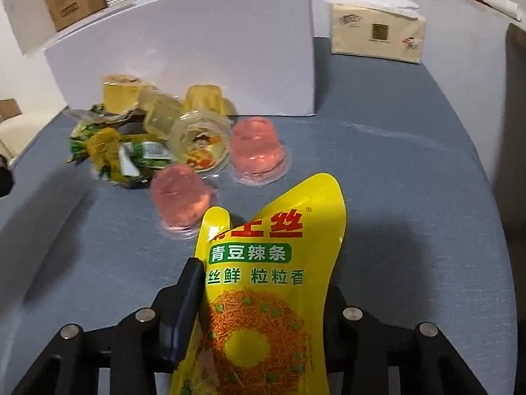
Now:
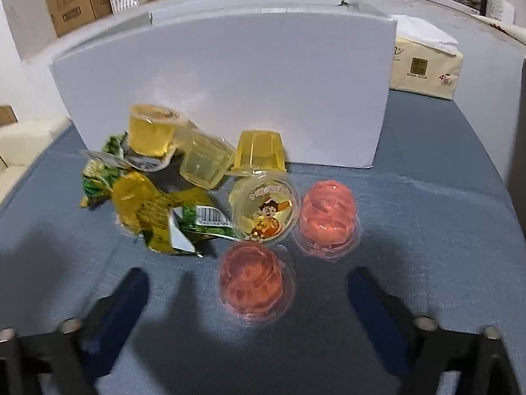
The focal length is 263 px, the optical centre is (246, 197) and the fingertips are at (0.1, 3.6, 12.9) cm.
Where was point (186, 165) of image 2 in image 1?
[148, 120]
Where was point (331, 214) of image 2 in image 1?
[252, 142]
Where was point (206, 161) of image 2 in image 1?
[163, 115]
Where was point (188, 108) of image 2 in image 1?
[152, 76]
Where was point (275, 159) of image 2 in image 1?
[211, 104]
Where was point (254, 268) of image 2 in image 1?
[177, 182]
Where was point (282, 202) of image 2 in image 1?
[214, 136]
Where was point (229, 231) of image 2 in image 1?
[170, 163]
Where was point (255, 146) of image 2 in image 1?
[198, 97]
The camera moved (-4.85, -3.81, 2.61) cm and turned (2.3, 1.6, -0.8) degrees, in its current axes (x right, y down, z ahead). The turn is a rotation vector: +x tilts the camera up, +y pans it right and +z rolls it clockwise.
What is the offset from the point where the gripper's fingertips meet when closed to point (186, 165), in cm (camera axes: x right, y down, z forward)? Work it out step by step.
In image 1: (148, 120)
Lens distortion: too large to triangulate
Depth: about 18.8 cm
Right of the camera = (x - centre x) * depth / focal length = (186 - 246) * 18.8 / 263 = -4.3 cm
Down from the camera = (y - centre y) * depth / focal length = (165 - 197) * 18.8 / 263 = -2.3 cm
Offset = (right, down, depth) - fingertips = (-4.3, -2.3, 18.8) - (0.1, 3.6, 12.9) = (-4.4, -5.9, 5.9) cm
Between the fingers? no
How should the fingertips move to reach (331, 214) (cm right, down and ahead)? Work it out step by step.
In image 1: (252, 142)
Lens distortion: small
Corrected for the turn = (252, 142) rotated by (-2.3, -1.6, 0.8) degrees = (245, 153)
Disparity in x = 245 - 331 = -86 px
Pixels from centre = 245 - 246 = -1 px
Depth = (focal length * move right - pixels from centre * move ahead) / disparity = (263 * (-4.85) - (-1) * 2.61) / (-86) = (-1275.55 - (-2.61)) / (-86) = -1272.94 / (-86) = 14.8 cm
Right of the camera: about 5.0 cm
Down from the camera: about 1.0 cm
Offset = (right, down, depth) - fingertips = (5.0, 1.0, 14.8) - (0.1, 3.6, 12.9) = (4.9, -2.6, 1.9) cm
Between the fingers? no
